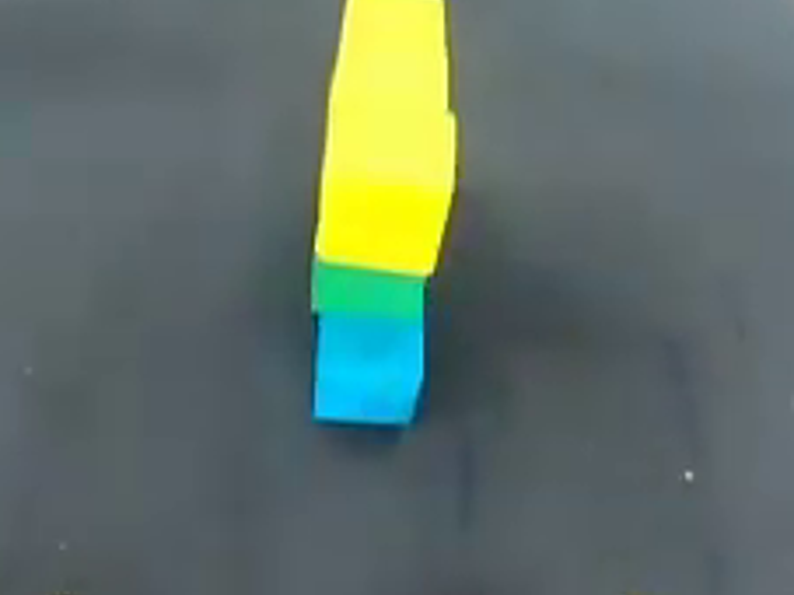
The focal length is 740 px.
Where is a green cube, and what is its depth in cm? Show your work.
Position in the image: (348, 292)
Opposite edges: (313, 286), (421, 301)
Span in pixels = √((421 − 313)² + (301 − 286)²) = 109 px
Actual span ≈ 2.9 cm
Depth = focal length × actual span ÷ span in pixels = 740 × 2.9 ÷ 109 = 19.7 cm
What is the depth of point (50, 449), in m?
0.214
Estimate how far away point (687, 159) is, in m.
0.320
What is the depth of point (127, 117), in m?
0.300
